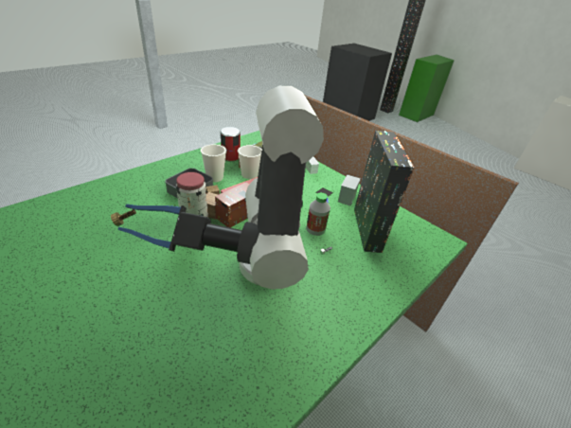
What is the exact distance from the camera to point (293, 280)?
2.122 feet

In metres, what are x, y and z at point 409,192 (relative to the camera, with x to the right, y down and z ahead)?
(0.494, -0.085, 1.317)

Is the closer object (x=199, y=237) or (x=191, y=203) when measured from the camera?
(x=199, y=237)

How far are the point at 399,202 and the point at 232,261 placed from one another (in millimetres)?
447

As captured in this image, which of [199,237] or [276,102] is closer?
[276,102]

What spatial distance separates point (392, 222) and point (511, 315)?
1.26 m

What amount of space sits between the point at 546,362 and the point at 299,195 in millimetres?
1565

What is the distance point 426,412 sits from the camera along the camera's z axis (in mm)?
1255

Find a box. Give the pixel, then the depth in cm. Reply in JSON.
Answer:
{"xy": [232, 205], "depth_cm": 91.2}

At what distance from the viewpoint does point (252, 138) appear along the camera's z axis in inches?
56.23

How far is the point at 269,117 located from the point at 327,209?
1.361ft

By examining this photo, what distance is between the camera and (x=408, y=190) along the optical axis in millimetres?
1317

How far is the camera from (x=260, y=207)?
0.63 metres

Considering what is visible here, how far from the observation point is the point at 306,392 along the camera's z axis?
2.004ft

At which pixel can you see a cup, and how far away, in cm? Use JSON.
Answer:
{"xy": [249, 162], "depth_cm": 111.7}

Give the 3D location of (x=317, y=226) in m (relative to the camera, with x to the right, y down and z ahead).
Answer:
(0.092, 0.036, 0.941)

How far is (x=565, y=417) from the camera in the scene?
1.29 m

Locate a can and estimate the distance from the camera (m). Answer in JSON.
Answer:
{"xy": [230, 143], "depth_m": 1.206}

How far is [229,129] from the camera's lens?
4.022 feet

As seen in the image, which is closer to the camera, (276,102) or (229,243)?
(276,102)

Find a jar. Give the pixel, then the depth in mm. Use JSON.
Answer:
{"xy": [192, 193], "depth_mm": 851}
